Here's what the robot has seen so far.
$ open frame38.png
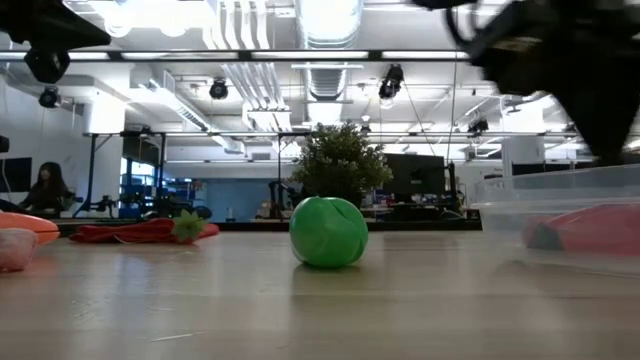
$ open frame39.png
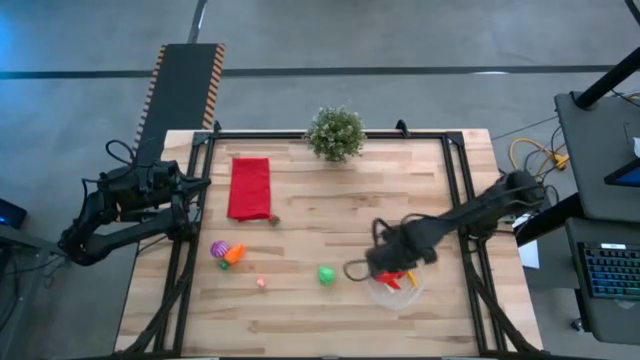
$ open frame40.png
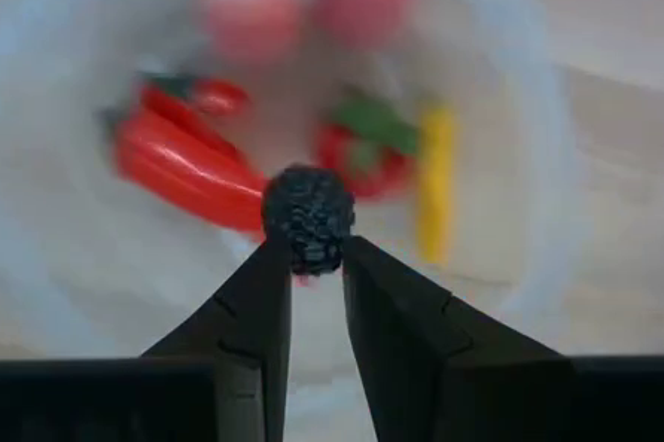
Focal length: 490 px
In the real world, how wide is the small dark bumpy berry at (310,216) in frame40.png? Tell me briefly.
Best guess: 2.2 centimetres.
